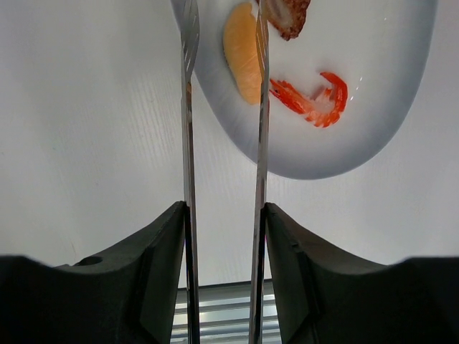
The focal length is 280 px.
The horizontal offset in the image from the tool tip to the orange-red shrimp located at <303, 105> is 6.7 cm right.
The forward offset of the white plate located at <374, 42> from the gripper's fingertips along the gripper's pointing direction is 16.0 cm.
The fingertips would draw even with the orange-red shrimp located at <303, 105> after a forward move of 12.8 cm.
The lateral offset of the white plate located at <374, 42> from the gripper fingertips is 12.4 cm right.
